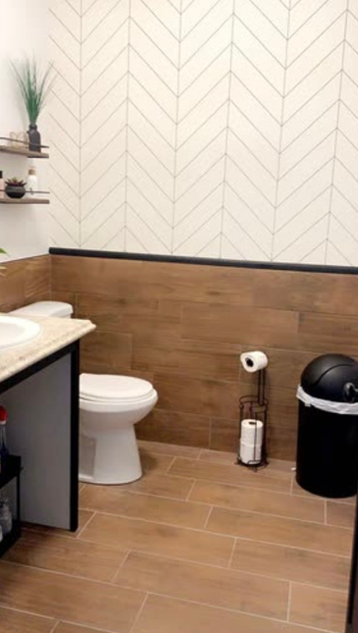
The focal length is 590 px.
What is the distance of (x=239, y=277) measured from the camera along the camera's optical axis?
3.06 metres

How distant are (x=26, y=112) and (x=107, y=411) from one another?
1.54 m

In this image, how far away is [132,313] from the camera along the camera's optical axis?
3.23 m

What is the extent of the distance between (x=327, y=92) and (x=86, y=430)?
1985 mm

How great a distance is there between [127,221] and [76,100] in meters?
0.70

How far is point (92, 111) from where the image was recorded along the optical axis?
3092mm

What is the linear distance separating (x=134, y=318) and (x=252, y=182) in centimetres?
96

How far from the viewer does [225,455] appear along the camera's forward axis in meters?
3.20

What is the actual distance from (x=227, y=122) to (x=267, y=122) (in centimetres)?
20

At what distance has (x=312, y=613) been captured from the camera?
200 cm

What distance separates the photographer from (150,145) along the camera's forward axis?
120 inches

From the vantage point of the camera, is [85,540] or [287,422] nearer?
[85,540]

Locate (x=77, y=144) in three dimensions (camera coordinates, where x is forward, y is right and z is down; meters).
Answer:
(3.14, -0.54, -0.93)

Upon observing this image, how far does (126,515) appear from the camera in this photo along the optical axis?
2.55 m

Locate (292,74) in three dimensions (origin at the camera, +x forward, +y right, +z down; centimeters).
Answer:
(284, 56, -118)

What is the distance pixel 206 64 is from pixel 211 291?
115cm

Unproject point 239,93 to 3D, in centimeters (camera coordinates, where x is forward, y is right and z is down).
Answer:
(291, 30, -111)

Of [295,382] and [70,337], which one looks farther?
[295,382]

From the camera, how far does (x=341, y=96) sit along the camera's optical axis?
2.80m

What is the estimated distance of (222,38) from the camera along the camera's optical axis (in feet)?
9.43
